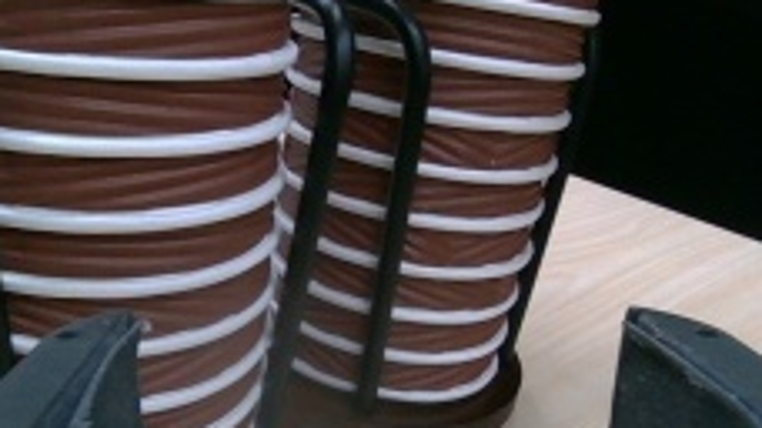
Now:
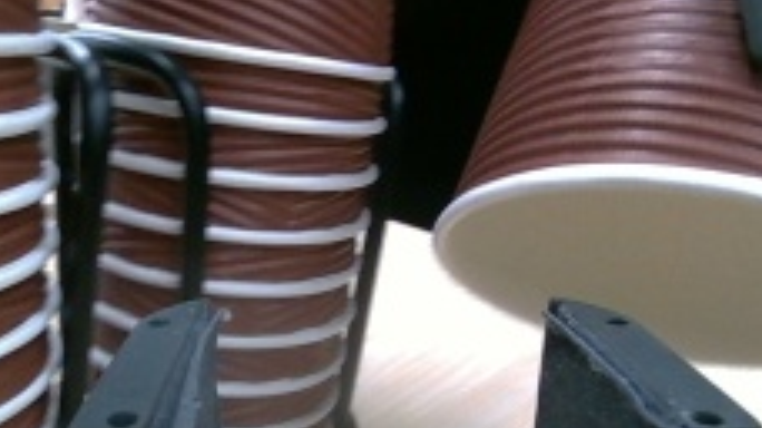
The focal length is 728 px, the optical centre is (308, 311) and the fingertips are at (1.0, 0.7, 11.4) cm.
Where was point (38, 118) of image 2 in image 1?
[289, 58]
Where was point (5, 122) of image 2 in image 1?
[268, 61]
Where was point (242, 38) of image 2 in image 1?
out of view
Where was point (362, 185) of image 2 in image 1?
[558, 128]
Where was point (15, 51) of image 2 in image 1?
out of view
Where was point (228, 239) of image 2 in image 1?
[434, 175]
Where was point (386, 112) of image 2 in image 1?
[585, 58]
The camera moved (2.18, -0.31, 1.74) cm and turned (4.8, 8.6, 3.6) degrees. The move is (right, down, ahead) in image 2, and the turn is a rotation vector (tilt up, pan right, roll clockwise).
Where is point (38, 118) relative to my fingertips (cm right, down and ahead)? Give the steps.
In image 1: (289, 58)
Lens distortion: small
Corrected for the turn = (289, 58) rotated by (-4.8, -8.6, -3.6) degrees = (166, 126)
Shift in x = 166 − 38 = 128 px
Pixels from centre = 166 − 308 = -142 px
Depth = (focal length × move right − pixels from centre × move ahead) / shift = (728 × 2.18 − (-142) × 1.74) / 128 = (1587.04 − (-247.08)) / 128 = 1834.12 / 128 = 14.3 cm
Right of the camera = (x − centre x) × depth / focal length = (38 − 308) × 14.3 / 728 = -5.3 cm
Down from the camera = (y − centre y) × depth / focal length = (118 − 311) × 14.3 / 728 = -3.8 cm
Offset = (right, down, depth) − fingertips = (-5.3, -3.8, 14.3) − (1.0, 0.7, 11.4) = (-6.3, -4.5, 2.9) cm
If I closed now, would that point be between the fingertips? no
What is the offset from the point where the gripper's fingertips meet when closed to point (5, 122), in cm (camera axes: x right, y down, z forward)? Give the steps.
In image 1: (268, 61)
Lens distortion: small
Corrected for the turn = (268, 61) rotated by (-4.8, -8.6, -3.6) degrees = (145, 129)
Shift in x = 145 − 5 = 140 px
Pixels from centre = 145 − 308 = -163 px
Depth = (focal length × move right − pixels from centre × move ahead) / shift = (728 × 2.18 − (-163) × 1.74) / 140 = (1587.04 − (-283.62)) / 140 = 1870.66 / 140 = 13.4 cm
Right of the camera = (x − centre x) × depth / focal length = (5 − 308) × 13.4 / 728 = -5.6 cm
Down from the camera = (y − centre y) × depth / focal length = (122 − 311) × 13.4 / 728 = -3.5 cm
Offset = (right, down, depth) − fingertips = (-5.6, -3.5, 13.4) − (1.0, 0.7, 11.4) = (-6.6, -4.2, 2.0) cm
If I closed now, would that point be between the fingertips? no
